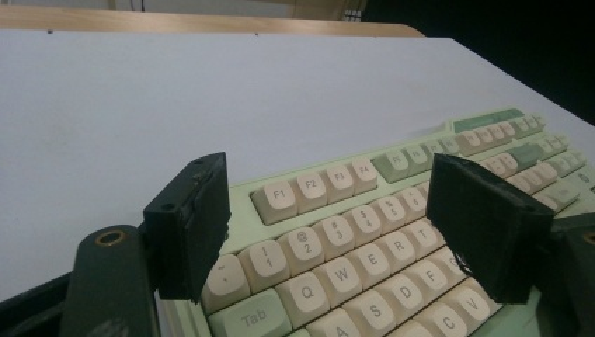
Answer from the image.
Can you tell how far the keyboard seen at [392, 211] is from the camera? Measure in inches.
6.4 inches
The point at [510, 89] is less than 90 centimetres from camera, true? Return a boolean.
true
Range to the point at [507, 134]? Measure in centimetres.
25.7 centimetres
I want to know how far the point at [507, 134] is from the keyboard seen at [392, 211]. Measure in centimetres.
16.7 centimetres
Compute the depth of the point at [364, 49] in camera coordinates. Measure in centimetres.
41.7 centimetres
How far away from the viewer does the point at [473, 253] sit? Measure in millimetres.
80 millimetres
